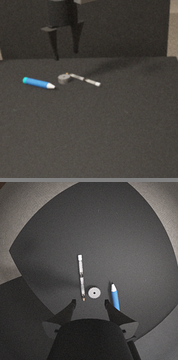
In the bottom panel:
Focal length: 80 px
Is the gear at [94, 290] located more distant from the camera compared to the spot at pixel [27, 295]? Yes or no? No.
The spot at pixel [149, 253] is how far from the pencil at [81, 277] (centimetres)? 23.6 centimetres.
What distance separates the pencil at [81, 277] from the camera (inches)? 8.9 inches.
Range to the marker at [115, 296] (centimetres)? 22.6 centimetres.
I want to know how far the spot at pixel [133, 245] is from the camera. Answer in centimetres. 21.3 centimetres.
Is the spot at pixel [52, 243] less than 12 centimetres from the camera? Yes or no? No.
